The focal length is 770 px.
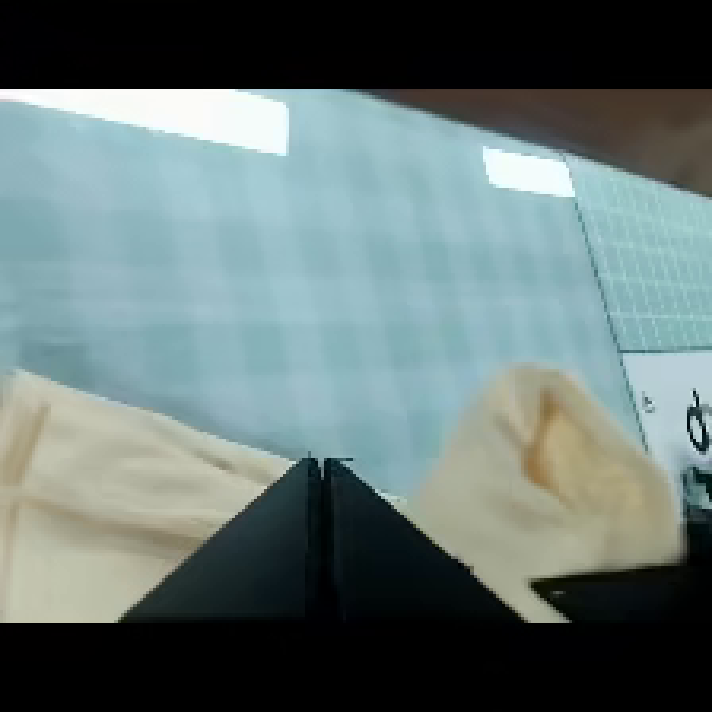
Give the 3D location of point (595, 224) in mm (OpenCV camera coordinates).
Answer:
(330, -181, 954)

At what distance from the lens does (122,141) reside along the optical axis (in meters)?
0.495

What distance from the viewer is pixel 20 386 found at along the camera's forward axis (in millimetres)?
417

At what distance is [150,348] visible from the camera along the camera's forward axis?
18.82 inches

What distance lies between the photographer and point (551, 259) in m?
0.854

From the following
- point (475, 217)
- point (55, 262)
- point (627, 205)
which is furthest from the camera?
point (627, 205)

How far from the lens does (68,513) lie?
1.377ft

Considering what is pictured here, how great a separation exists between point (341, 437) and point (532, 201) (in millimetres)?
431

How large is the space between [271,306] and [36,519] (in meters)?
0.224

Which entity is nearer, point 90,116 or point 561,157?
point 90,116

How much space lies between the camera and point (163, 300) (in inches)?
19.36

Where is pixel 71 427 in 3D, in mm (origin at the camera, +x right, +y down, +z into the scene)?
(-147, 33, 432)

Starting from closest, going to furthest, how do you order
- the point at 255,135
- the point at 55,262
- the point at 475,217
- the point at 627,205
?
1. the point at 55,262
2. the point at 255,135
3. the point at 475,217
4. the point at 627,205

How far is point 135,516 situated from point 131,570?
0.031 meters

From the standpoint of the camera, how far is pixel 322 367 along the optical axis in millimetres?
574

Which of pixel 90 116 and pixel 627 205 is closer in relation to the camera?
pixel 90 116

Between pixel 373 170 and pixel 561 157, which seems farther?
pixel 561 157

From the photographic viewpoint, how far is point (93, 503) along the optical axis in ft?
1.413

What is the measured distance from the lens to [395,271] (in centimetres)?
66.0

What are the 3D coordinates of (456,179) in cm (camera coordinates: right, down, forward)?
(12.4, -18.8, 75.9)

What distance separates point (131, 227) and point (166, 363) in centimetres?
9.0

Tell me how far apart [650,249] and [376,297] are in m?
0.585

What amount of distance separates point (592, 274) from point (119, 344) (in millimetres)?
640
